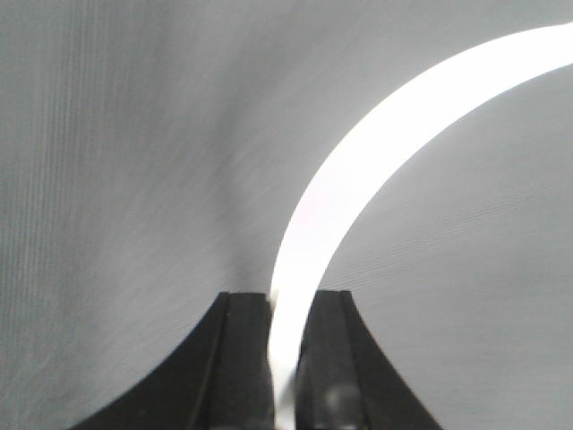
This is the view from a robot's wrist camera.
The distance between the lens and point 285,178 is 8.4 in.
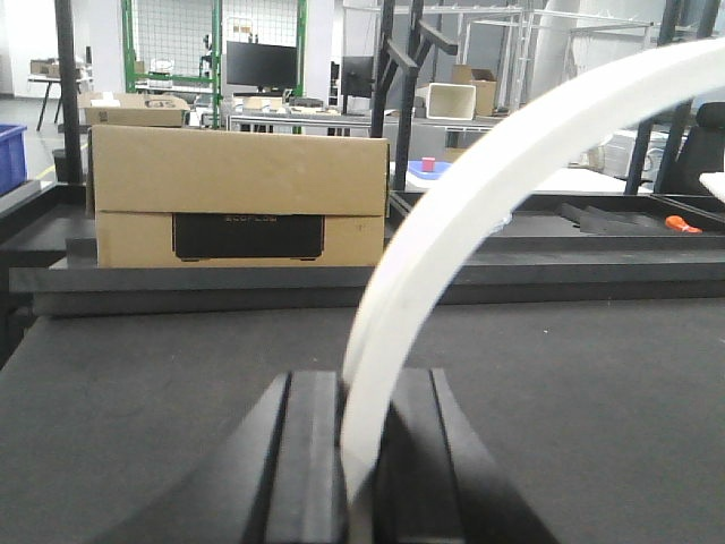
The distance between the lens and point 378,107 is 80.5 in.
